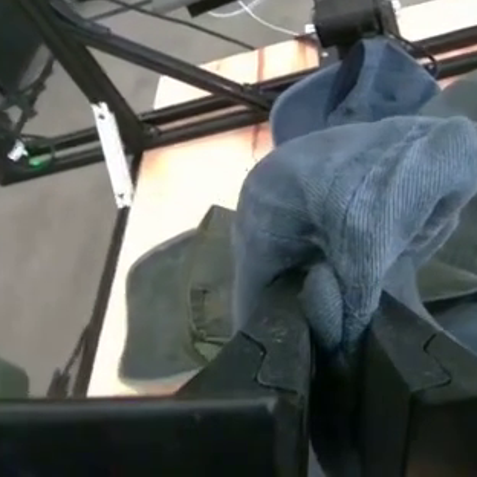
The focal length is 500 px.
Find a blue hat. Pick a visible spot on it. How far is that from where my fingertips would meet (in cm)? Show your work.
Where the fingertips would meet: at (329, 287), depth ≈ 10.9 cm
Blue hat: at (375, 86), depth ≈ 63.3 cm
Ahead = object depth − fingertip depth = 63.3 − 10.9 = 52.4 cm
Right of the fingertips ≈ 11.0 cm
Down from the fingertips ≈ -16.7 cm
Straight-line distance = √(ahead² + right² + down²) = √(52.4² + 11.0² + (-16.7)²) = 56.1 cm
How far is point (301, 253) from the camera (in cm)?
9.7
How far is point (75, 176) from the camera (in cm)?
227.9
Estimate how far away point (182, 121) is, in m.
0.793
